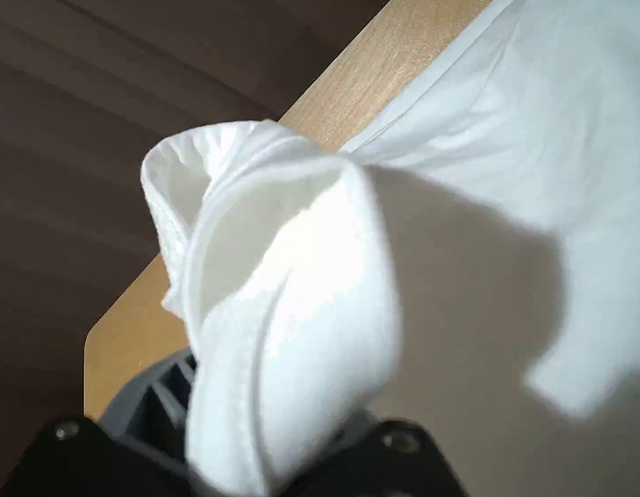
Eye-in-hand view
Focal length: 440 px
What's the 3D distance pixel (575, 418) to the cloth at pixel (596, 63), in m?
0.126
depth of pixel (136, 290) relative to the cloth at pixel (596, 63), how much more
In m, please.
0.230
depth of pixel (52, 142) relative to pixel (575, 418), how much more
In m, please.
0.648
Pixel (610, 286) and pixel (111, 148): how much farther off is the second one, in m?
0.709
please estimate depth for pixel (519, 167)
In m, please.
0.174
